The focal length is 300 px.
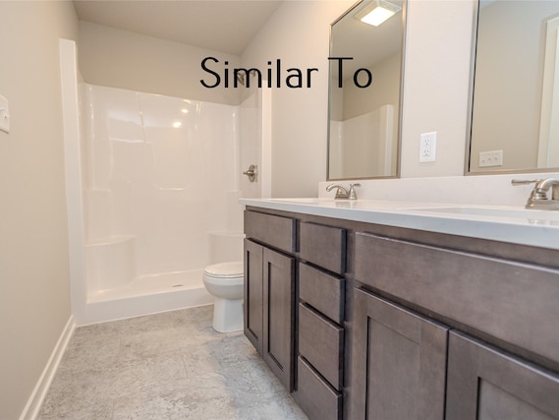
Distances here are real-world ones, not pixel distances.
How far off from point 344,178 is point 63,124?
68.5 inches

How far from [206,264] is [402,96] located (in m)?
2.50

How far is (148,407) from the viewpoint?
1.27 meters

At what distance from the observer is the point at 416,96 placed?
124 cm

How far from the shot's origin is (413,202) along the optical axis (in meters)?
1.23

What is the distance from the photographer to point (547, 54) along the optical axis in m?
0.87

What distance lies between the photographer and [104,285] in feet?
7.94

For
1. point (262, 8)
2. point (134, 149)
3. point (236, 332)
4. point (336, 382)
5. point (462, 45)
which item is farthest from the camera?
point (134, 149)

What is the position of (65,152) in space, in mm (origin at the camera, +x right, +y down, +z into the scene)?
(-1329, -355, 1881)

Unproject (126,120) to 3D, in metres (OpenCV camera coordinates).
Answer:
(-1.40, -0.82, 2.76)

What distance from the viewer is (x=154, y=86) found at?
2877mm

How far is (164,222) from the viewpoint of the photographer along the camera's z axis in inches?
116

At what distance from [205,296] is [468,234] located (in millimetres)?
2277

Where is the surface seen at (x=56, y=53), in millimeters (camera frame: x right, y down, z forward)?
(-1290, -906, 1755)

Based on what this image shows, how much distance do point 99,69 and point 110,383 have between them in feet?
8.23

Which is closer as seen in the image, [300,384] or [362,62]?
[300,384]

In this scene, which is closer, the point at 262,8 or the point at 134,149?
the point at 262,8

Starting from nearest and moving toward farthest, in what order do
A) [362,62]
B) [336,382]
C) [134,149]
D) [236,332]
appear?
[336,382], [362,62], [236,332], [134,149]

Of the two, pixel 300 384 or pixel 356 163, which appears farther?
pixel 356 163

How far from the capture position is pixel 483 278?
473mm

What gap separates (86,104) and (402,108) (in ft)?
8.49

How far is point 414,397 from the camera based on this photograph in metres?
0.61

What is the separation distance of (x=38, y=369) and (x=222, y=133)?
8.00 feet
